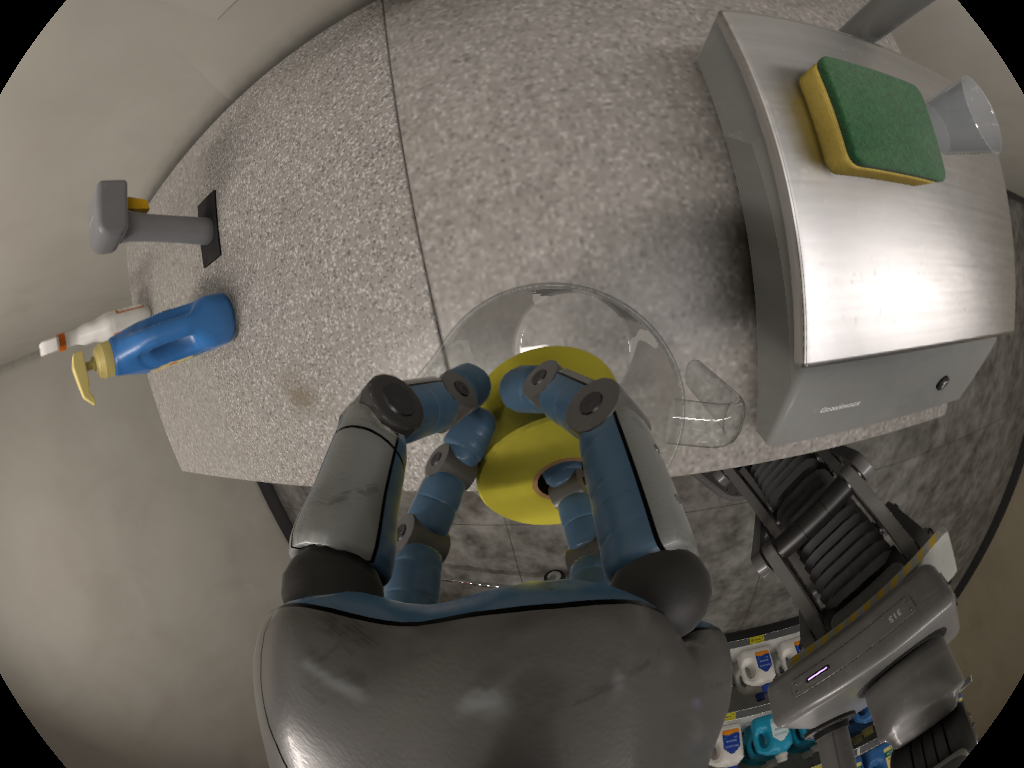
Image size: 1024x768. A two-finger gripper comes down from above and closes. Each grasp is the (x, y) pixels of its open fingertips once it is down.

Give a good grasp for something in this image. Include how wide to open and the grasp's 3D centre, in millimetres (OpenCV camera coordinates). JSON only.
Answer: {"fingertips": [[808, 62], [858, 191]], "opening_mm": 83, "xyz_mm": [182, -146, 98]}

